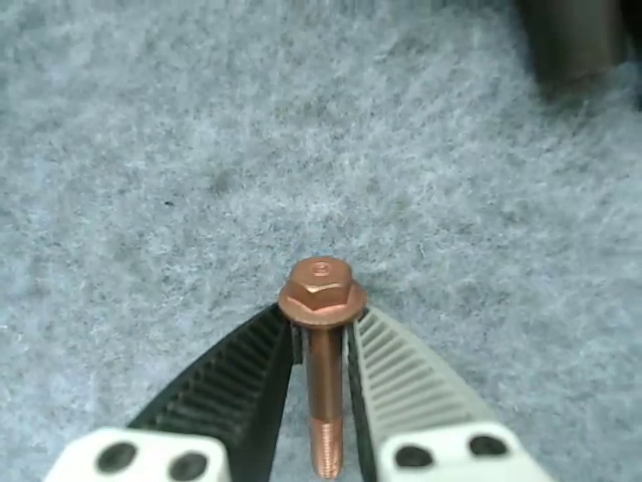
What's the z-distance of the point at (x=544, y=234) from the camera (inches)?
5
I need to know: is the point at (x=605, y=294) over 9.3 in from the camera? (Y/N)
N.
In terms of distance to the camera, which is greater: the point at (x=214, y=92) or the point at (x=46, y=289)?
point at (x=46, y=289)
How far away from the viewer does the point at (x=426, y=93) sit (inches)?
4
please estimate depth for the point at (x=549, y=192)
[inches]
5
